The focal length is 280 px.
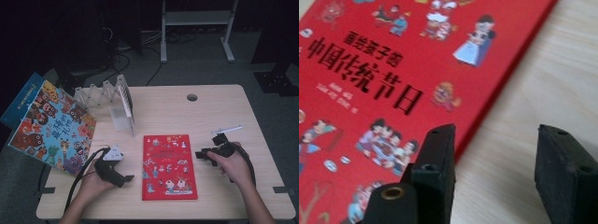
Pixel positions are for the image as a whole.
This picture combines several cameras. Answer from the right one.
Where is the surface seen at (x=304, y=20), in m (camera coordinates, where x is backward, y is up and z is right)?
(-0.224, 0.069, -0.108)

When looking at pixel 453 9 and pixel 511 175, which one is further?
pixel 453 9

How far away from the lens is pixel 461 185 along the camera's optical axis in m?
0.134

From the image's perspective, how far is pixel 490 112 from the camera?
14.3cm

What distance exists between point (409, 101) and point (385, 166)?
0.118 ft

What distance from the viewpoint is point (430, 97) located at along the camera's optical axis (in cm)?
14.8

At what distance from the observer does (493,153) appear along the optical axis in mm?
134

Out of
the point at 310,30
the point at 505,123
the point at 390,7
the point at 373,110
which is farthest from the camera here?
the point at 310,30

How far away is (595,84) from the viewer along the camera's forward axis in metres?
0.127

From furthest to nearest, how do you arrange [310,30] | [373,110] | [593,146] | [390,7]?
[310,30]
[390,7]
[373,110]
[593,146]

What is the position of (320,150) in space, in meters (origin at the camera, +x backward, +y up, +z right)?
(-0.165, -0.022, -0.073)

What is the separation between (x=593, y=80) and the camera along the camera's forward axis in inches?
5.04

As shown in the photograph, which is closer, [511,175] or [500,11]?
[511,175]

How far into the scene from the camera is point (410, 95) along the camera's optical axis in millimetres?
153

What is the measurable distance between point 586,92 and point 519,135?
0.121 ft

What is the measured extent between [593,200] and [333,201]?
0.128 metres

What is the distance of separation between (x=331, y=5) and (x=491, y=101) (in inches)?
5.85

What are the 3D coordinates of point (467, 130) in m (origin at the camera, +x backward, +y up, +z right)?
(-0.133, -0.009, 0.009)

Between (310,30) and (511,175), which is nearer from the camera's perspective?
(511,175)

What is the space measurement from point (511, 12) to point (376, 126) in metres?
0.094

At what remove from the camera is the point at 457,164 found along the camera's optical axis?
13.9 cm

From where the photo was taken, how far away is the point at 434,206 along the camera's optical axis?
0.070 m

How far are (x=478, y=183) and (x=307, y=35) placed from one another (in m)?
0.169
